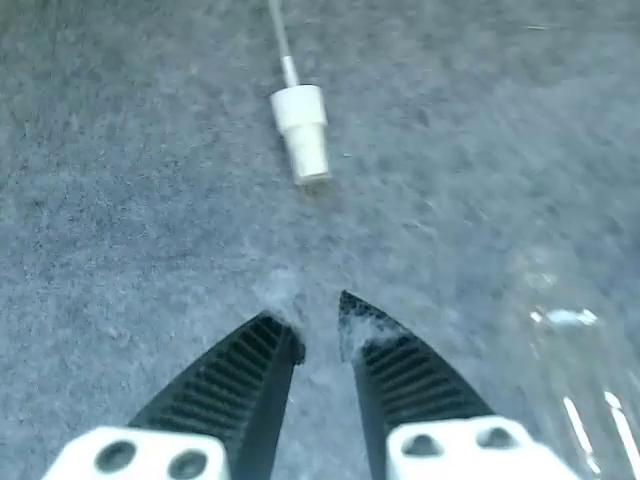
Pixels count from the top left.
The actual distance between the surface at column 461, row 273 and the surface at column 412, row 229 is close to 3 centimeters.
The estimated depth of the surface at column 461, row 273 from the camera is 21 centimeters.
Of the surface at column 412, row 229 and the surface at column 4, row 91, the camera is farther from the surface at column 4, row 91.
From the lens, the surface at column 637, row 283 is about 19 centimeters away.
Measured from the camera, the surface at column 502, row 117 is 20 centimeters away.
